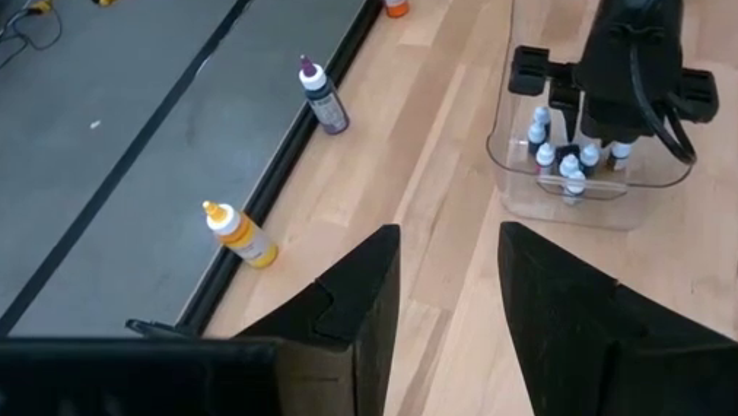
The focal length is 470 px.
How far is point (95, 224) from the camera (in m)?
1.721
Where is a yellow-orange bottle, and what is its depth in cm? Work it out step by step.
Location: (234, 226)
Edges: (224, 245), (250, 219)
Apparent span = √((250 − 224)² + (245 − 219)²) = 37 px
True span ≈ 3.4 cm
Depth = focal length × true span ÷ apparent span = 470 × 3.4 ÷ 37 = 43.2 cm
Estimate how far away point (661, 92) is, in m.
0.366
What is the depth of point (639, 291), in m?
0.436
